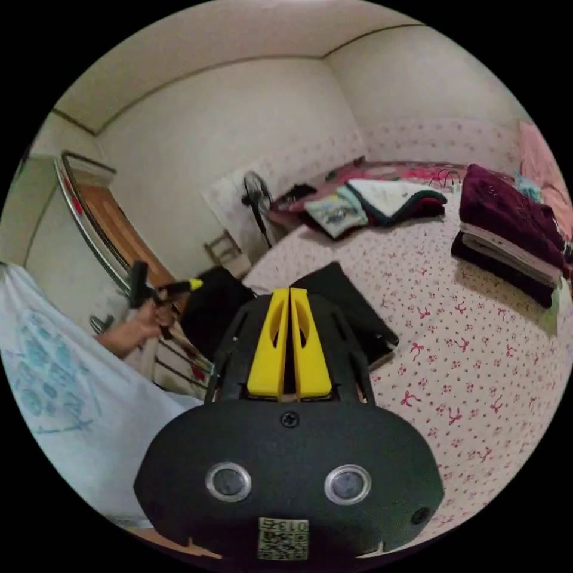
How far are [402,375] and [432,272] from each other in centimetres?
26.3

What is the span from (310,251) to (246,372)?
594mm

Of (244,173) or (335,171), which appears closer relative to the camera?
(244,173)

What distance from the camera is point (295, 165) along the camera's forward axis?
5.256ft

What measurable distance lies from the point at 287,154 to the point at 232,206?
866 millimetres

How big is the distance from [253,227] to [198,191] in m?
0.703

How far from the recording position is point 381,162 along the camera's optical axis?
1737 mm

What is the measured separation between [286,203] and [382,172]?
43.78 inches

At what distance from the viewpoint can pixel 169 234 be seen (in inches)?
54.64

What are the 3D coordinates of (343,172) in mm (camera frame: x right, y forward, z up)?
(732, 1824, 1569)

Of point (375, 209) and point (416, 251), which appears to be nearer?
point (416, 251)

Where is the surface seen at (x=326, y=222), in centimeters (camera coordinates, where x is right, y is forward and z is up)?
(13.7, 56.8, 24.5)

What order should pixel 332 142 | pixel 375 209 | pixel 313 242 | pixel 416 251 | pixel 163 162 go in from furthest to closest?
1. pixel 332 142
2. pixel 163 162
3. pixel 313 242
4. pixel 375 209
5. pixel 416 251

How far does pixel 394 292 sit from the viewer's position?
339 mm

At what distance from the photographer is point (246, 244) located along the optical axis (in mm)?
1782

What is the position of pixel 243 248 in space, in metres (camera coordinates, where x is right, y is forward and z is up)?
(-0.500, 1.786, 0.469)

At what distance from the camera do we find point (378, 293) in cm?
35.9

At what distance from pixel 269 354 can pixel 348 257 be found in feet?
1.597

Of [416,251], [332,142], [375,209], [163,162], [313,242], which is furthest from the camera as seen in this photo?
[332,142]

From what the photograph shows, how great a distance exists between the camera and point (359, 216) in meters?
0.543

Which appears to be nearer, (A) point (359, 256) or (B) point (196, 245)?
(A) point (359, 256)

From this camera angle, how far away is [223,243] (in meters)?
1.679

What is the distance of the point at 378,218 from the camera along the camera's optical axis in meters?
0.503
